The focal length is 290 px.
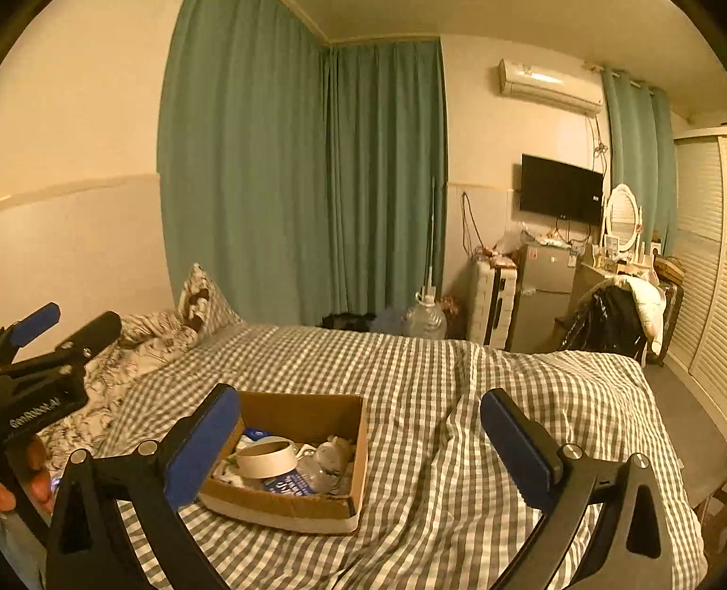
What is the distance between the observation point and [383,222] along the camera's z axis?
2257 mm

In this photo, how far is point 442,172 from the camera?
6.607 ft

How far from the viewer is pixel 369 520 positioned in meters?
0.30

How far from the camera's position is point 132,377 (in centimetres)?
45.6

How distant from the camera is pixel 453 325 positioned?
1.96 metres

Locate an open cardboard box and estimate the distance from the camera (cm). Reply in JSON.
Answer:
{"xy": [347, 425], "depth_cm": 43.2}

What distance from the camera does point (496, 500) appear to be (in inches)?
10.54

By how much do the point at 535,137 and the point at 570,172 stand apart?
37.4cm

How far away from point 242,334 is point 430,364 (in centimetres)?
52.0

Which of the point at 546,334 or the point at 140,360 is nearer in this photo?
the point at 140,360

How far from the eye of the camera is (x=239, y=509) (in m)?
0.26

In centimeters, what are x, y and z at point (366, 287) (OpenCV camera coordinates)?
(2.4, -6.0, 247.8)

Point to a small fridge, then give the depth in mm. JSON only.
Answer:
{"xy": [545, 294], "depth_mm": 1671}

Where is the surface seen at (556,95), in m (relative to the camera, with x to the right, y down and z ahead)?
(1.447, -1.517, 1.411)

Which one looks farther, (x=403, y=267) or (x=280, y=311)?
(x=403, y=267)

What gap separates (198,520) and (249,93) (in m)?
1.60

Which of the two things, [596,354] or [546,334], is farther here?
[546,334]

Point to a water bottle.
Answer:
(310, 472)

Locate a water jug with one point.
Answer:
(425, 320)

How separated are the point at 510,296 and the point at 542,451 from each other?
1870 millimetres

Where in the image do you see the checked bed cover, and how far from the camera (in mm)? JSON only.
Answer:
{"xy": [456, 388], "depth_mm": 515}

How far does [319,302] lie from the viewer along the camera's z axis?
2288mm
